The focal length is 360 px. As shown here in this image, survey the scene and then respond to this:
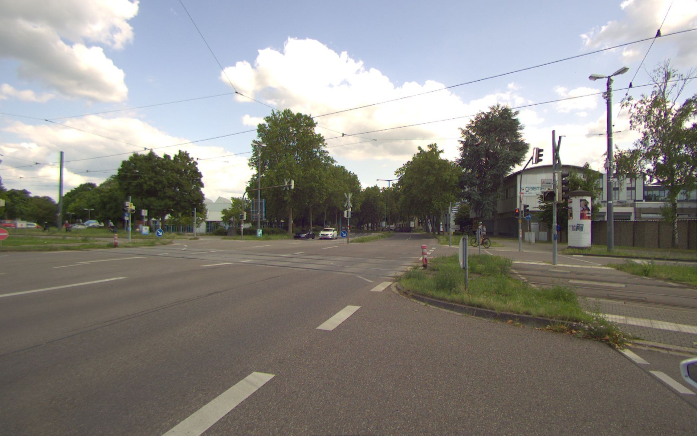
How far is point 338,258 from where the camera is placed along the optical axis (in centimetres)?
1522

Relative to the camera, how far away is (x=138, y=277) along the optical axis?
905cm

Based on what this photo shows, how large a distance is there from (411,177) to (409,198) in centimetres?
2571

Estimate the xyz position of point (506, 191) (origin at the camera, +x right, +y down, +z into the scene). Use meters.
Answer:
(23.04, -4.19, 53.03)

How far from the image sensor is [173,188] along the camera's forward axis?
53621 mm

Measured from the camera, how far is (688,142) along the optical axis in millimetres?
25583

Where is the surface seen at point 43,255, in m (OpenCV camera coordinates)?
(-12.97, 1.40, 15.05)

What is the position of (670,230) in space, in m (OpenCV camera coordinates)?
(24.73, 0.71, 27.69)

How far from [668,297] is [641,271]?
16.4 ft

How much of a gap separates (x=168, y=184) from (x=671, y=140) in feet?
210

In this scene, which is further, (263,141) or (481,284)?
(263,141)

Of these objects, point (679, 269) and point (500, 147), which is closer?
point (679, 269)

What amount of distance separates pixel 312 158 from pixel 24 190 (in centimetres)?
6490

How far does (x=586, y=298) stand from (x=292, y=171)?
145 ft

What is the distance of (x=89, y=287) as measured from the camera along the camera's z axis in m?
7.65

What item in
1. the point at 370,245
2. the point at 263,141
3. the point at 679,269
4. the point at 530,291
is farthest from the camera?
the point at 263,141

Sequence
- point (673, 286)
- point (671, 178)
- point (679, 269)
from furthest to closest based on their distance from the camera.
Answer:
point (671, 178), point (679, 269), point (673, 286)

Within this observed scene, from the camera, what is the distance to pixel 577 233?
26.0 meters

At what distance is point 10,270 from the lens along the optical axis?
991 centimetres

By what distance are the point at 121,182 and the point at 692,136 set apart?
63.4 meters

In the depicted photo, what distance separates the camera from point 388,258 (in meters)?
15.0

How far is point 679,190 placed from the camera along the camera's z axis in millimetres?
26149
